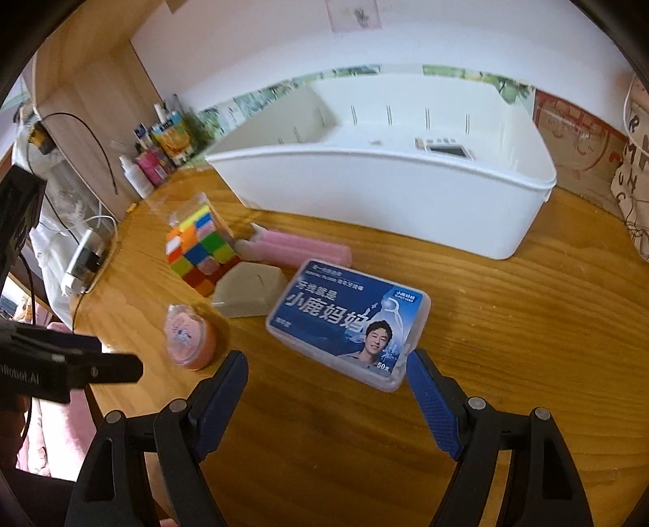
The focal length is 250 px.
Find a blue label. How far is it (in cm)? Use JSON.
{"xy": [349, 322], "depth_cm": 13.8}
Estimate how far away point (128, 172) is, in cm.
41.0
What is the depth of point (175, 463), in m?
0.044
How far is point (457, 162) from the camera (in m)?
0.113
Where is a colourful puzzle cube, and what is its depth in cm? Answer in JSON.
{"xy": [199, 249], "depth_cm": 18.9}
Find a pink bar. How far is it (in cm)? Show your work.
Pixel: (302, 249)
Opposite edges: (289, 266), (297, 235)
Apparent span = √((297 − 289)² + (266 − 235)²) = 32 px
Physical span ≈ 2.6 cm
Depth = focal length × physical span ÷ apparent span = 250 × 2.6 ÷ 32 = 20.3 cm
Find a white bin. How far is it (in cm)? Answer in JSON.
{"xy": [390, 191], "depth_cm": 16.1}
